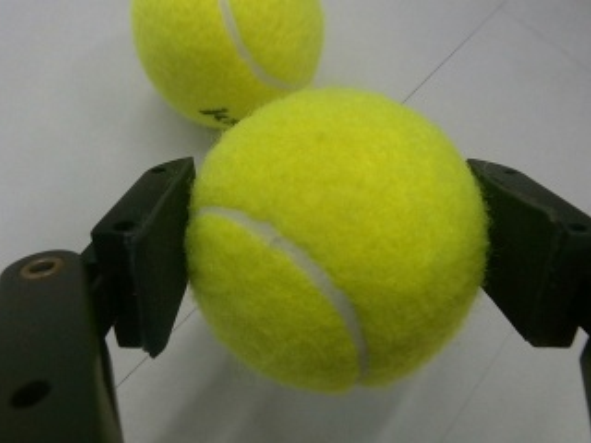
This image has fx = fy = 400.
Less than 1.7 inches between the lens and point (320, 272)?
No.
Could you tell me how far apart point (285, 157) and point (198, 418) really are in inches?
About 3.8 inches.
what is distance of point (571, 122) to the camera
Answer in inches.
About 7.4 inches.
